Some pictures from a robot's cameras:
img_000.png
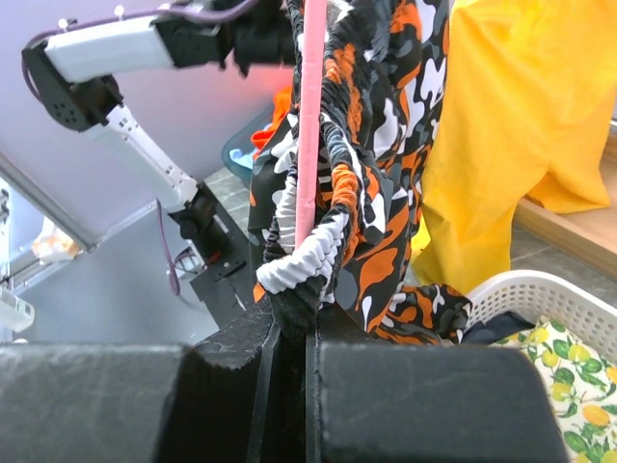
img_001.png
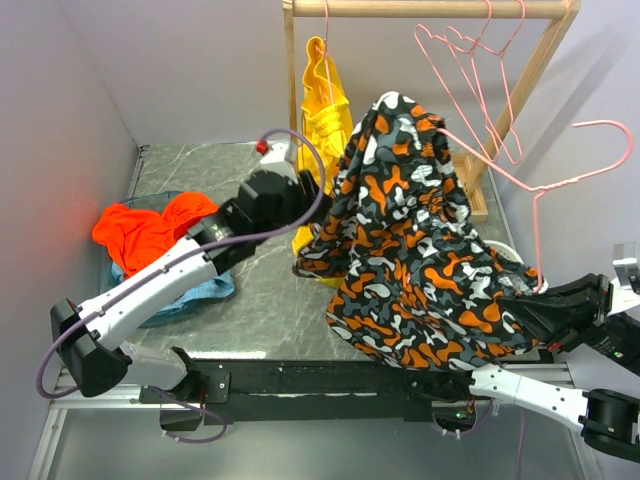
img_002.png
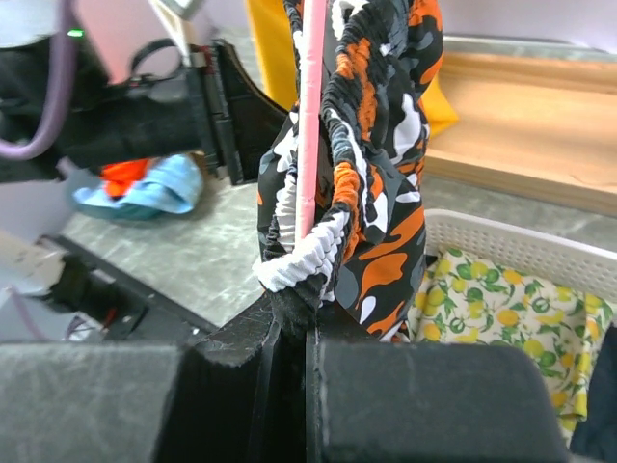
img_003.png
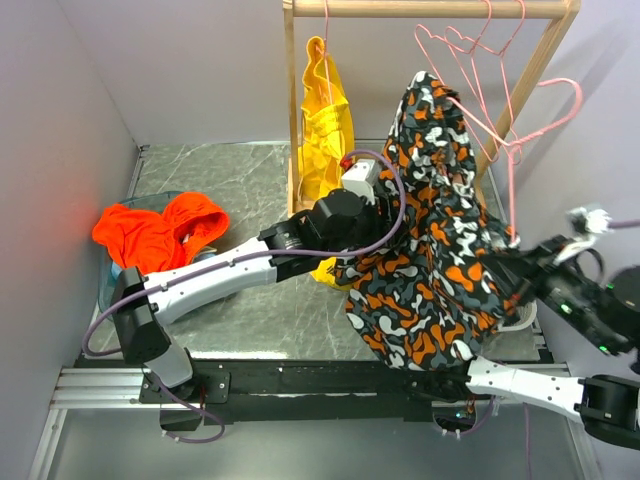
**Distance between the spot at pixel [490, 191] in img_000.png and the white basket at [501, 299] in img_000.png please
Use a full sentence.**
The distance from the spot at pixel [490, 191] in img_000.png to the white basket at [501, 299] in img_000.png is 0.153 metres.

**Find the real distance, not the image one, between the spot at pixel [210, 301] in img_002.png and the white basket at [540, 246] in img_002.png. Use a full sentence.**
The estimated distance from the white basket at [540, 246] in img_002.png to the spot at pixel [210, 301] in img_002.png is 0.505 metres.

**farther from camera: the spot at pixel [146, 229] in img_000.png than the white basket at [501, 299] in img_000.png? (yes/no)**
yes

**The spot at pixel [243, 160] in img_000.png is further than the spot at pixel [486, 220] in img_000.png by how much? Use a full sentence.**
With the spot at pixel [486, 220] in img_000.png set to zero depth, the spot at pixel [243, 160] in img_000.png sits at 0.282 metres.

